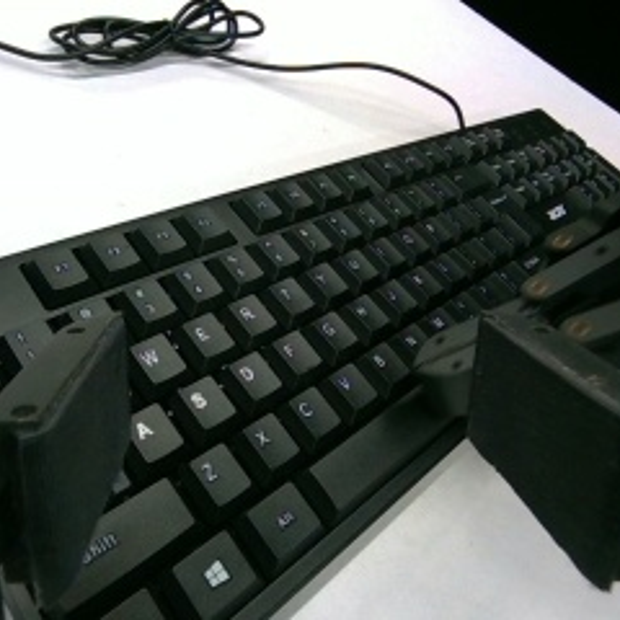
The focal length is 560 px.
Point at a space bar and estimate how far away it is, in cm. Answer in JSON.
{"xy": [350, 474], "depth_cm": 16.5}
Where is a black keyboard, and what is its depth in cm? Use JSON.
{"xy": [285, 285], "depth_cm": 20.1}
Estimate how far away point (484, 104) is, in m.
0.42
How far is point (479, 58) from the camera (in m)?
0.49
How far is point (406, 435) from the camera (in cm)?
18.2
